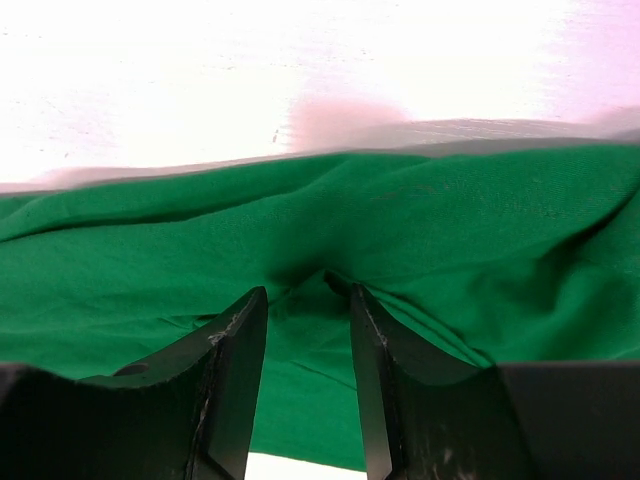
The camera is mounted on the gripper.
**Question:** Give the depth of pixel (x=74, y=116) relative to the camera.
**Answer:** ~14.6 cm

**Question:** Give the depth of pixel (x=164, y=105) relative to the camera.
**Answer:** ~14.1 cm

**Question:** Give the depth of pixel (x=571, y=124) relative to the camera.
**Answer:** ~13.1 cm

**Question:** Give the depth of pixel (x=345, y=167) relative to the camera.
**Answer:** ~13.4 cm

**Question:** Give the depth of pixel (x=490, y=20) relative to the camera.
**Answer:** ~11.7 cm

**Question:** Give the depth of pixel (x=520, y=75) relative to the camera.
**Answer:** ~12.4 cm

